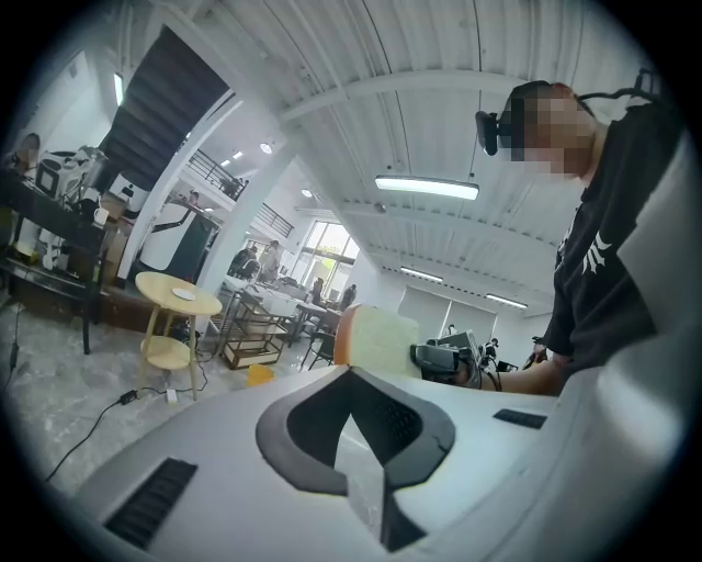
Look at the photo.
- lens-to-point x=428, y=239 distance: 10.3 feet
- point x=295, y=352 camera depth: 8.0 feet
- camera range to point x=286, y=324: 8.5 feet
- point x=286, y=324 / point x=204, y=301 distance: 6.0 feet
- farthest of point x=222, y=268 and point x=294, y=253: point x=294, y=253
